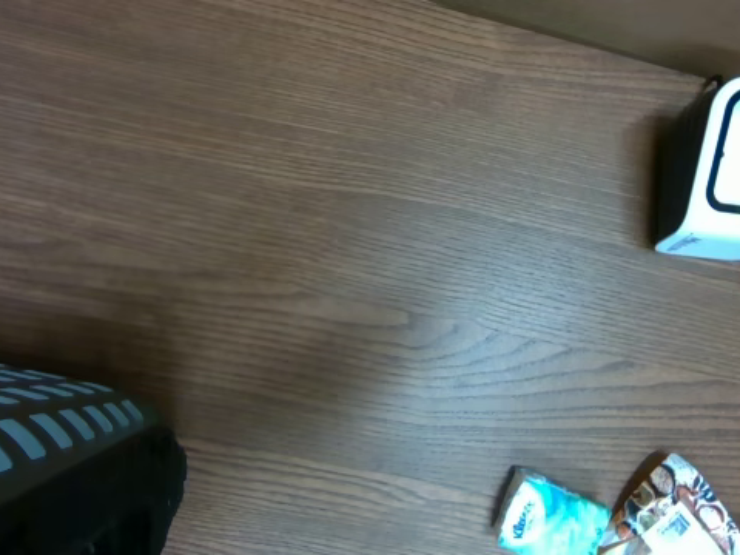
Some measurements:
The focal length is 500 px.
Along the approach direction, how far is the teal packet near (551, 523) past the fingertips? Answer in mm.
174 millimetres
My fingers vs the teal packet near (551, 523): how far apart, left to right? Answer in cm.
right: 8.1 centimetres
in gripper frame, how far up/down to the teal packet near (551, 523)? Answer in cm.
down: 24.3 centimetres
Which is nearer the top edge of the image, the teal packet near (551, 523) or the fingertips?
the fingertips
